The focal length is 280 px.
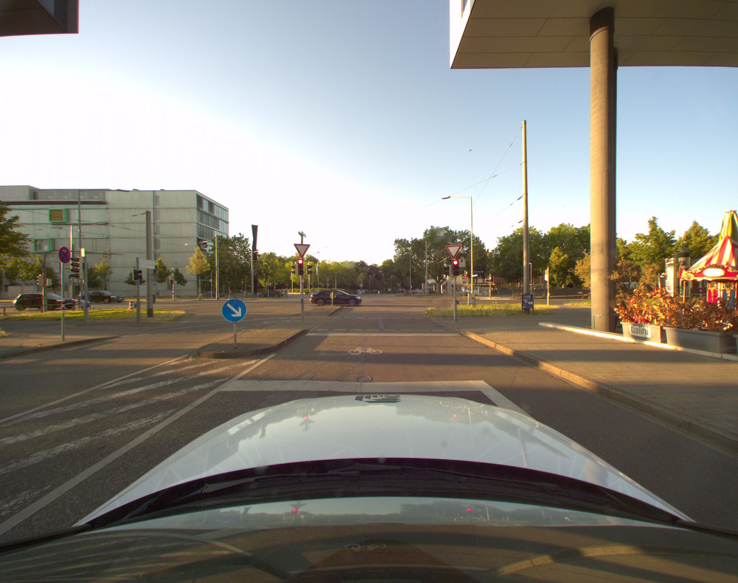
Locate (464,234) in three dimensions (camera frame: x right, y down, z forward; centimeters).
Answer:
(2209, -1319, 6734)

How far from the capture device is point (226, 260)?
60.1 meters

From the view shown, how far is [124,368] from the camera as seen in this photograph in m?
5.91

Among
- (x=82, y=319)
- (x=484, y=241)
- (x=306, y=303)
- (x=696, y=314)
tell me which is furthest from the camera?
(x=484, y=241)

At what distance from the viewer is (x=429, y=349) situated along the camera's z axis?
291 inches

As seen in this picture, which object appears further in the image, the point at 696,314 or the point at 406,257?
the point at 406,257

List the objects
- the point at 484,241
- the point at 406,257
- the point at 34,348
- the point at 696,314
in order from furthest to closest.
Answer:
the point at 406,257 > the point at 484,241 > the point at 34,348 > the point at 696,314

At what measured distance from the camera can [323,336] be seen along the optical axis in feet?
31.4

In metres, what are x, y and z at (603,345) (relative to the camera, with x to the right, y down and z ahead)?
(5.75, 1.37, 6.94)

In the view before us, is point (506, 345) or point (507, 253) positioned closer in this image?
point (506, 345)

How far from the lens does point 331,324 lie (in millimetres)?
13034

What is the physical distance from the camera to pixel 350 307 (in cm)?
2424

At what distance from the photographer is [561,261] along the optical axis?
4711 cm

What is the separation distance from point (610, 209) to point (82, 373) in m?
16.6

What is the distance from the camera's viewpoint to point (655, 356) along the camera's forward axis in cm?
568

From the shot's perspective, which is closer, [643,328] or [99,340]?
[643,328]

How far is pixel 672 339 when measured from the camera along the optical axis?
6.35 m

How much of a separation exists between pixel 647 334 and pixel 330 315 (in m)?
13.9

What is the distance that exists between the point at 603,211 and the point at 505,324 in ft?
17.3

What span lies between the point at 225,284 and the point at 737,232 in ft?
263

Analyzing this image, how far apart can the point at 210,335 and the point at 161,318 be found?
8762 mm

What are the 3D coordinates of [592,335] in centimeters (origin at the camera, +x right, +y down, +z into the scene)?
(679, 139, 858)

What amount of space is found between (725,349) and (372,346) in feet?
24.7
